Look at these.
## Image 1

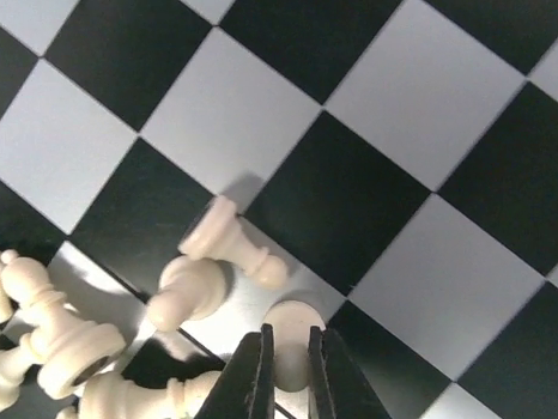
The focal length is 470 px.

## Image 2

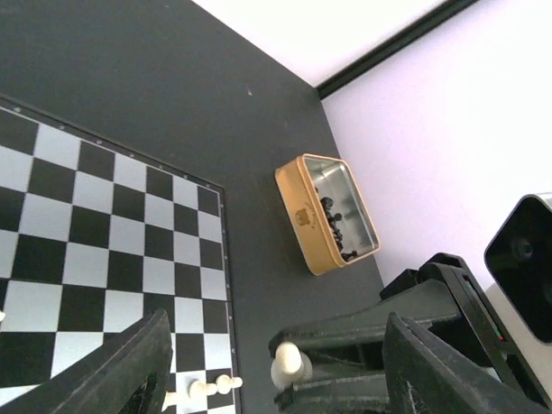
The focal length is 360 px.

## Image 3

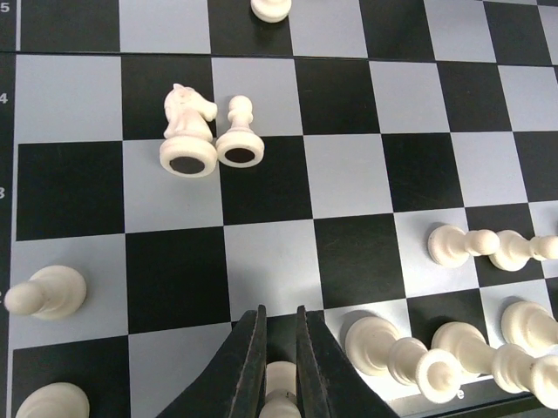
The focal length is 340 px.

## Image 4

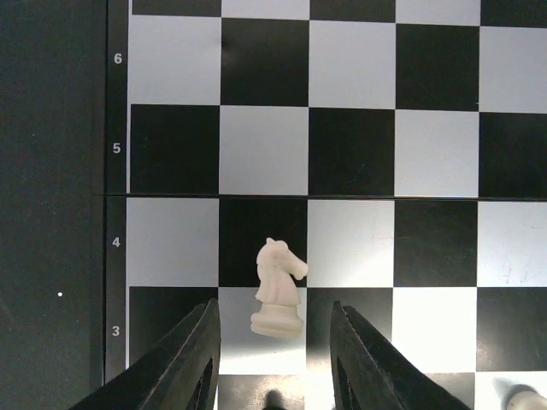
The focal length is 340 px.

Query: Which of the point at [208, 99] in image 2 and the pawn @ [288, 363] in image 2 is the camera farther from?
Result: The point at [208, 99] in image 2.
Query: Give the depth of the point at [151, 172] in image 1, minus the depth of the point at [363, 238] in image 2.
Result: -22.0 in.
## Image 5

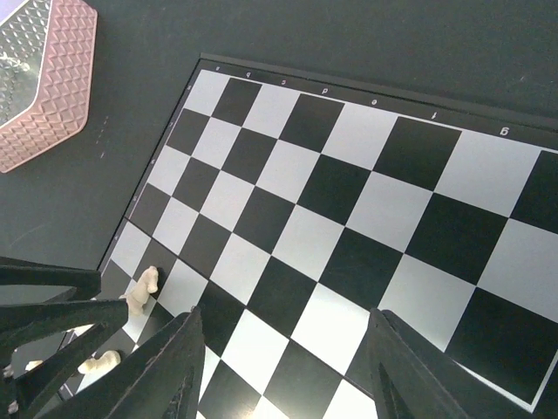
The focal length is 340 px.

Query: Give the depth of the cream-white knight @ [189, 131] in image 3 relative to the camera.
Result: About 4.2 in.
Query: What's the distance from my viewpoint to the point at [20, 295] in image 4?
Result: About 5.2 in.
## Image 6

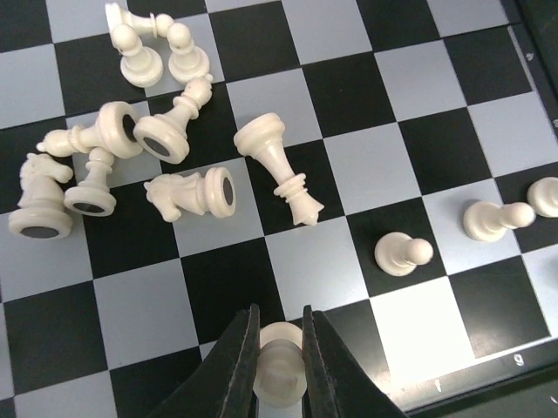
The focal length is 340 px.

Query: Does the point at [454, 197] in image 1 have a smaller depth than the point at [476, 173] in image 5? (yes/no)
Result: Yes.
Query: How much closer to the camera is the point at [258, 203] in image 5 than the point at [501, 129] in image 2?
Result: 19.4 in.
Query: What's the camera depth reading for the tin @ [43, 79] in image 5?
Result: About 12.8 in.
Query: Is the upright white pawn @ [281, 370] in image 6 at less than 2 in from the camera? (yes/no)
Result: No.
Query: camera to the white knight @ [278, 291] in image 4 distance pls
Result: About 4.3 in.
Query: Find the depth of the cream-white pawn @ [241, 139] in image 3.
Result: About 4.2 in.
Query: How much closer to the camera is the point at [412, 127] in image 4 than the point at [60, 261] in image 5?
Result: 7.7 in.
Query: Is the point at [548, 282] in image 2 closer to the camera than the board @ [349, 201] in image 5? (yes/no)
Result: Yes.
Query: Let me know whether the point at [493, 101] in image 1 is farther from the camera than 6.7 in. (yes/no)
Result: No.
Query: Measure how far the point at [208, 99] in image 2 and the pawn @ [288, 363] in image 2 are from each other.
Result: About 17.7 in.
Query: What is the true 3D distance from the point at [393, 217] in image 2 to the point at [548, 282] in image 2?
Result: About 27.2 in.
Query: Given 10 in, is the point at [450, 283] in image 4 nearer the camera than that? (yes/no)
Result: Yes.
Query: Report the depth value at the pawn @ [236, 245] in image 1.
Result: About 4.0 in.
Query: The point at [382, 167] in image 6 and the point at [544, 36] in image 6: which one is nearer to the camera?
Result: The point at [382, 167] in image 6.
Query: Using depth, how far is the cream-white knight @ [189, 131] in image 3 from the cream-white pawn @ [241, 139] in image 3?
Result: About 0.7 in.
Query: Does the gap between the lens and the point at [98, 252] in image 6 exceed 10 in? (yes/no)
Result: No.
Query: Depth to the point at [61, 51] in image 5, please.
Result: About 13.7 in.
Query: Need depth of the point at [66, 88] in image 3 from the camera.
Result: About 4.5 in.
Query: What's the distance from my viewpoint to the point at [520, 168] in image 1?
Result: About 4.0 in.
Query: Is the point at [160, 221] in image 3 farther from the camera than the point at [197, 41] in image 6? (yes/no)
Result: No.
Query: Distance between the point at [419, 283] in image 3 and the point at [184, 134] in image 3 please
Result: About 3.8 in.
